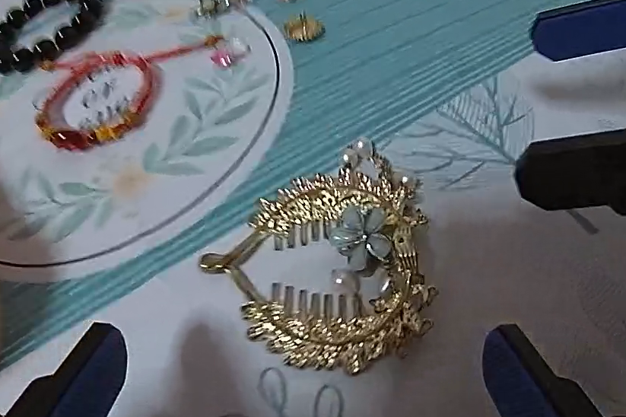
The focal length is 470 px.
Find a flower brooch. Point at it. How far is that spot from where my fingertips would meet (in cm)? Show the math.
Where the fingertips would meet: pixel (299, 324), depth ≈ 13.1 cm
Flower brooch: pixel (363, 205), depth ≈ 16.2 cm
Forward = object depth - fingertip depth = 16.2 - 13.1 = 3.1 cm
Right of the fingertips ≈ 2.2 cm
Down from the fingertips ≈ -3.3 cm
Distance = sqrt(forward^2 + right^2 + down^2) = sqrt(3.1^2 + 2.2^2 + (-3.3)^2) = 5.0 cm
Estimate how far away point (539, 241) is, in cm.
15.5
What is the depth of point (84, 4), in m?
0.254
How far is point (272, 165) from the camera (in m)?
0.182
